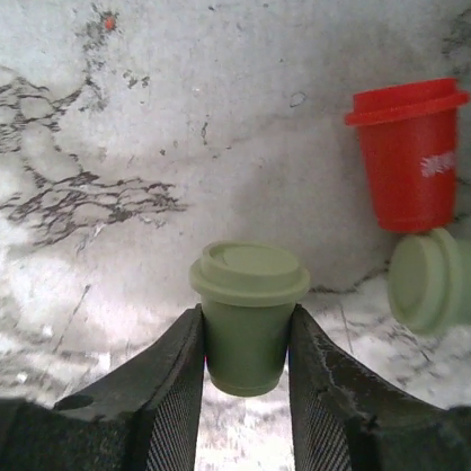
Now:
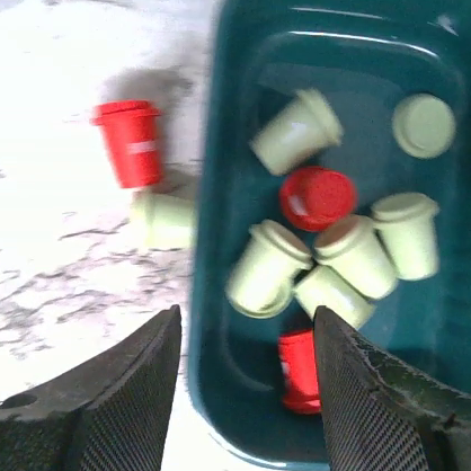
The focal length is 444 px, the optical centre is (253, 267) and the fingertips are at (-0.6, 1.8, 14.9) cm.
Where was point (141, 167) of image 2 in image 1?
[435, 197]
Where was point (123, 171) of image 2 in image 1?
[404, 203]
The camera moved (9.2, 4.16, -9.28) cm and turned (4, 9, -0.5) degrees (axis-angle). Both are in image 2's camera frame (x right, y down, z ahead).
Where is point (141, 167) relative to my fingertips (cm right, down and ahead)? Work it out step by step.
Same point in image 1: (435, 197)
Lens distortion: small
With the camera's turn undone = (435, 197) rotated by (-4, -9, 0.5) degrees = (357, 232)
Parallax in x = 357 - 141 = 216 px
Pixels from centre = 357 - 253 = 104 px
Depth = (focal length * move right - pixels from centre * move ahead) / parallax = (444 * 9.2 - 104 * (-9.28)) / 216 = (4084.8 - (-965.12)) / 216 = 5049.92 / 216 = 23.4 cm
Right of the camera = (x - centre x) * depth / focal length = (141 - 253) * 23.4 / 444 = -5.9 cm
Down from the camera = (y - centre y) * depth / focal length = (167 - 267) * 23.4 / 444 = -5.3 cm
Offset = (right, down, depth) - fingertips = (-5.9, -5.3, 23.4) - (-0.6, 1.8, 14.9) = (-5.3, -7.1, 8.5) cm
Between the fingers? no
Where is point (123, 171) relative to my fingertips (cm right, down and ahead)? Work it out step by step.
Same point in image 1: (404, 203)
Lens distortion: small
With the camera's turn undone = (404, 203) rotated by (-4, -9, 0.5) degrees = (329, 237)
Parallax in x = 329 - 123 = 206 px
Pixels from centre = 329 - 253 = 76 px
Depth = (focal length * move right - pixels from centre * move ahead) / parallax = (444 * 9.2 - 76 * (-9.28)) / 206 = (4084.8 - (-705.28)) / 206 = 4790.08 / 206 = 23.3 cm
Right of the camera = (x - centre x) * depth / focal length = (123 - 253) * 23.3 / 444 = -6.8 cm
Down from the camera = (y - centre y) * depth / focal length = (171 - 267) * 23.3 / 444 = -5.0 cm
Offset = (right, down, depth) - fingertips = (-6.8, -5.0, 23.3) - (-0.6, 1.8, 14.9) = (-6.2, -6.8, 8.4) cm
Between the fingers? no
